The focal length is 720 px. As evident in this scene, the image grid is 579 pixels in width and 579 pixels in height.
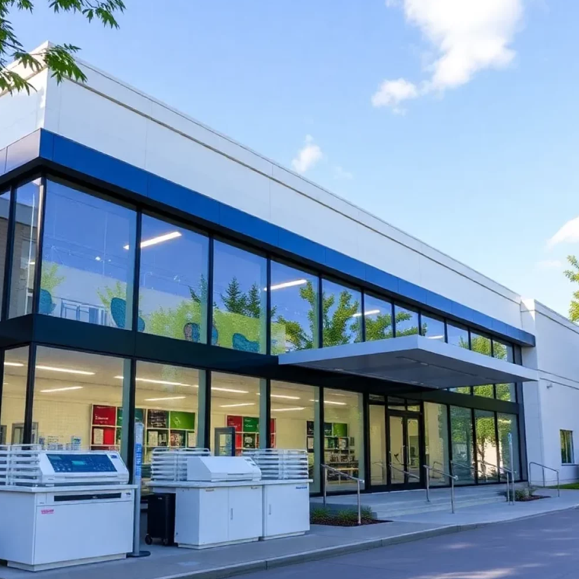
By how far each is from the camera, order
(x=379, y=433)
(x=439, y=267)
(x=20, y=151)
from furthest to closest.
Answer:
(x=439, y=267), (x=379, y=433), (x=20, y=151)

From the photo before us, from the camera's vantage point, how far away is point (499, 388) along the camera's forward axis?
2706cm

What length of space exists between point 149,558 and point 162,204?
6.35 meters

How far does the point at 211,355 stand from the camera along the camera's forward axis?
46.3 ft

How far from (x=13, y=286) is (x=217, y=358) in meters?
4.11

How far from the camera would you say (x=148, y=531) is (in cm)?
1104

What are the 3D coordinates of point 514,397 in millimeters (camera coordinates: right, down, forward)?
(8781, 4236, 28102)

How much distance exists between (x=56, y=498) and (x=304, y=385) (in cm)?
830

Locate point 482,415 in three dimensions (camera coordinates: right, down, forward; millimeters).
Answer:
(6819, 4446, 25387)

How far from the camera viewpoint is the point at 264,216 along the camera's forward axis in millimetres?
15993

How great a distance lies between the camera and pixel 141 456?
1025 centimetres

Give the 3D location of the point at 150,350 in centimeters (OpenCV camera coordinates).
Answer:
(-247, 109, 1281)

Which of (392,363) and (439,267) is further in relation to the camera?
(439,267)

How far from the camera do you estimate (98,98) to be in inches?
499

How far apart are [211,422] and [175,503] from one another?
2.88 meters

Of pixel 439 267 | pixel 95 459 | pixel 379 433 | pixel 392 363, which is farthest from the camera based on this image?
pixel 439 267

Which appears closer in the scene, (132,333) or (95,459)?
(95,459)

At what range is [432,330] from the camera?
903 inches

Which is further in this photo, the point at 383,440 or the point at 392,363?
the point at 383,440

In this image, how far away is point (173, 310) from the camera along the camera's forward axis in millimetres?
13645

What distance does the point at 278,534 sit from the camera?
12.0 metres

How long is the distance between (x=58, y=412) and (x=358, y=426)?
9.09m

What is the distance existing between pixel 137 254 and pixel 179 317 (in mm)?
1500
